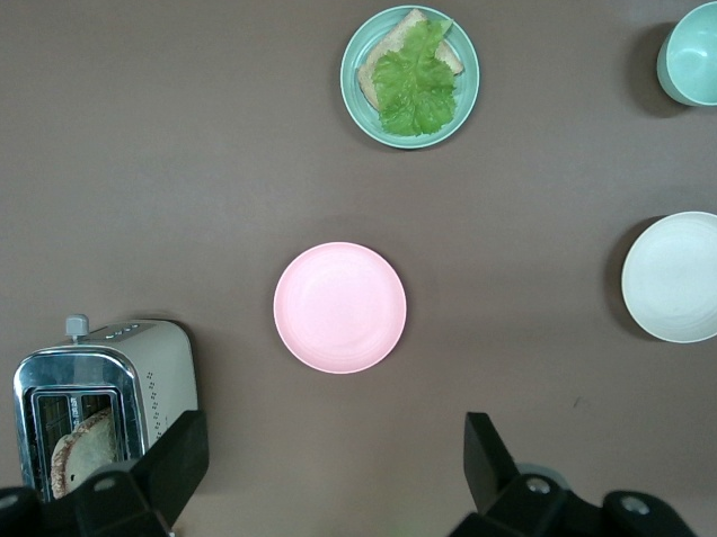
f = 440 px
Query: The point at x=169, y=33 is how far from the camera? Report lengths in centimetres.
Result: 63.8 centimetres
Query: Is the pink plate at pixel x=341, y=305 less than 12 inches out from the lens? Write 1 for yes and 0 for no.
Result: 0
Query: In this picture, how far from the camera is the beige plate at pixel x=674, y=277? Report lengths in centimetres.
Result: 64.8 centimetres
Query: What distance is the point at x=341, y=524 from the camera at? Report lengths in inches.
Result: 27.6 inches
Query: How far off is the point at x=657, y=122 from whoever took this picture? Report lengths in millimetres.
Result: 640 millimetres
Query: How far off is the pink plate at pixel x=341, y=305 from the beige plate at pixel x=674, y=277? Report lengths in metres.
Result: 0.506 metres
